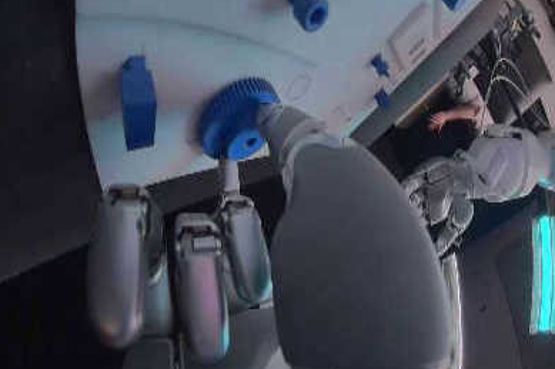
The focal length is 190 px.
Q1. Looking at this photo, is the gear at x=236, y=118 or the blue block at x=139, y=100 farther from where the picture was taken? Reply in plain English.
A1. Of the pair the gear at x=236, y=118 and the blue block at x=139, y=100, the one farther out is the gear.

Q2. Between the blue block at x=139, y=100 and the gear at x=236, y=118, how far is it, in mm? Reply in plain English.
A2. Measured in 3D, the distance from the gear at x=236, y=118 to the blue block at x=139, y=100 is 75 millimetres.

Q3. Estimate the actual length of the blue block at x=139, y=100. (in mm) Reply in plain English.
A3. The object referred to as the blue block at x=139, y=100 is roughly 33 millimetres long.

